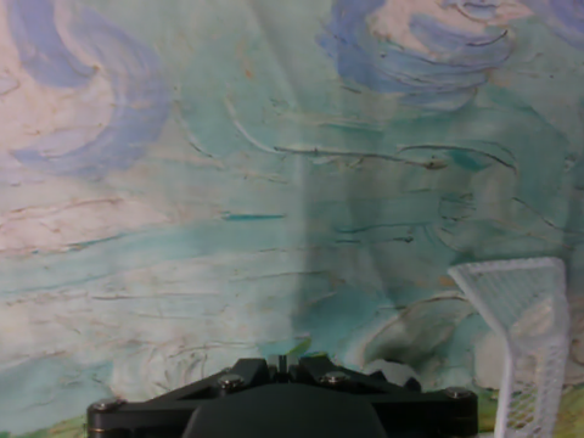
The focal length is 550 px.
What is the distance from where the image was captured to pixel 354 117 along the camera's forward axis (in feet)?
0.76

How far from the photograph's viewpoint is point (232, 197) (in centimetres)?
23.8

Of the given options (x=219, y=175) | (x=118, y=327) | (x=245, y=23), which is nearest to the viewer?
(x=245, y=23)

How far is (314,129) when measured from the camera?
23.1 centimetres

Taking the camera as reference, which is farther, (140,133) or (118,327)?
(118,327)

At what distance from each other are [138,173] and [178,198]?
0.064ft

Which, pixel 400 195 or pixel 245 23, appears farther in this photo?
pixel 400 195

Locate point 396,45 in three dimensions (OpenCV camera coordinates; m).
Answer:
(0.042, -0.070, 0.221)

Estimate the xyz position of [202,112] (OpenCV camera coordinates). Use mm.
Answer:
(-36, -43, 223)

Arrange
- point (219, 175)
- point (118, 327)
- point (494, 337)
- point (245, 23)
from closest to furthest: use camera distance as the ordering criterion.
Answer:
point (245, 23)
point (219, 175)
point (118, 327)
point (494, 337)

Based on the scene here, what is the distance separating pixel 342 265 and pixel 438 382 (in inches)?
3.50

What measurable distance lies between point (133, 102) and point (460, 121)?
13.7 centimetres

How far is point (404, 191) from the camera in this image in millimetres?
246

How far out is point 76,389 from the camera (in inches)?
10.53

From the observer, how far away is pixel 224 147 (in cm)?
23.0

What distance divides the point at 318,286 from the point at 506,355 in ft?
0.29

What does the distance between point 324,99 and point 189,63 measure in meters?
0.06

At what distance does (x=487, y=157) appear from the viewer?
0.24 m

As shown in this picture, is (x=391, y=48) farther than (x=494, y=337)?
No

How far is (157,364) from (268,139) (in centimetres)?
12.3

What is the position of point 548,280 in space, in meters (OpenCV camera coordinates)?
(0.117, 0.028, 0.252)

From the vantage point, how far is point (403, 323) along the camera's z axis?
273 millimetres

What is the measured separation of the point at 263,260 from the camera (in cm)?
25.2
